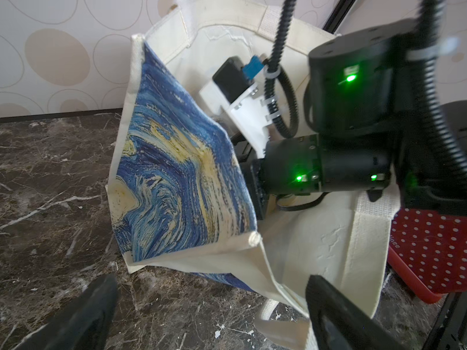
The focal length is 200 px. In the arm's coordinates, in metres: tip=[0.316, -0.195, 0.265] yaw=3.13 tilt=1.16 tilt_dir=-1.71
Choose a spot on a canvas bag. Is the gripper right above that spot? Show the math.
Canvas bag: at (212, 26)
Going straight down, the gripper lands at: (163, 323)
Gap right in the image ≈ -0.002 m
Gap up in the image ≈ 0.284 m
Image right, in the arm's axes = (cos(yaw), sin(yaw)) = (cos(3.13), sin(3.13)) = (-1.000, 0.012)
Image up, in the arm's axes = (-sin(yaw), cos(yaw)) = (-0.012, -1.000)
Move = gap right · image right + gap up · image up = -0.002 · (-1.000, 0.012) + 0.284 · (-0.012, -1.000) = (-0.001, -0.284) m
Target = tip + move = (0.316, -0.195) + (-0.001, -0.284) = (0.315, -0.479) m
Distance to move = √((-0.001)² + (-0.284)²) = 0.284 m
Lined up (within 0.02 m)? 0.284 ≥ 0.02, so no
